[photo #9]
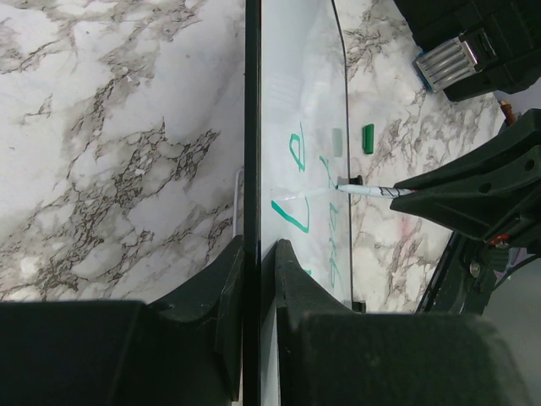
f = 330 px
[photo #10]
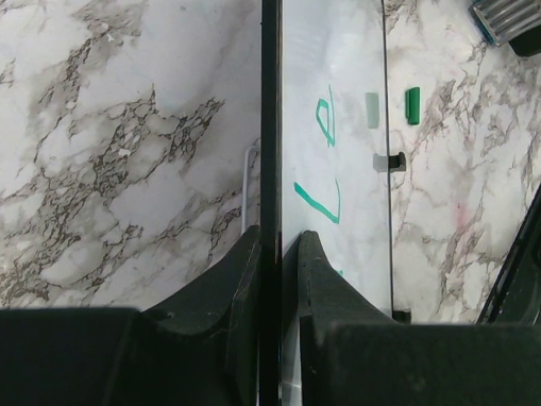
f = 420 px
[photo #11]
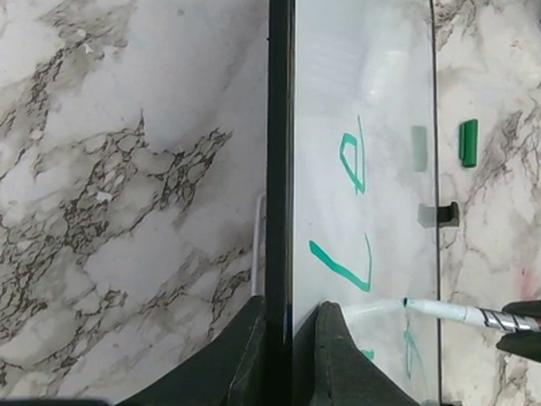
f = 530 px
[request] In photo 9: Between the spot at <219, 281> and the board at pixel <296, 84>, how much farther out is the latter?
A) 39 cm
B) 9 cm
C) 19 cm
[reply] B) 9 cm
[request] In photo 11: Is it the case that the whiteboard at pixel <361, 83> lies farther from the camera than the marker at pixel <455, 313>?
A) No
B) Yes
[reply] A) No
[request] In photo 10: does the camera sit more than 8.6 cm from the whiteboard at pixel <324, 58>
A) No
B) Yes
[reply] B) Yes
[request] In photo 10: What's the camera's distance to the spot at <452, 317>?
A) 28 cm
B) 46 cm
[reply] B) 46 cm
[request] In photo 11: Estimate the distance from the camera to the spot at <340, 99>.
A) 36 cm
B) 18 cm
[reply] B) 18 cm
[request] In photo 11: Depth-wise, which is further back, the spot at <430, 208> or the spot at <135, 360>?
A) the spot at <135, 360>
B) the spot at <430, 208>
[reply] B) the spot at <430, 208>
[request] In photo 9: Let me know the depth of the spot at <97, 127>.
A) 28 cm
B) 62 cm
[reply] A) 28 cm
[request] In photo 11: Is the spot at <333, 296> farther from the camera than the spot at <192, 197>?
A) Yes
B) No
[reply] B) No
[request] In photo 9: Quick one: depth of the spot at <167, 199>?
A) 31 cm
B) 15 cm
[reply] A) 31 cm
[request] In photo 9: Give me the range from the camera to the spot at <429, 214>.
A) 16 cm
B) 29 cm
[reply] B) 29 cm
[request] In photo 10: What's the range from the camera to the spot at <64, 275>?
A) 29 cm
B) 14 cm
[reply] A) 29 cm
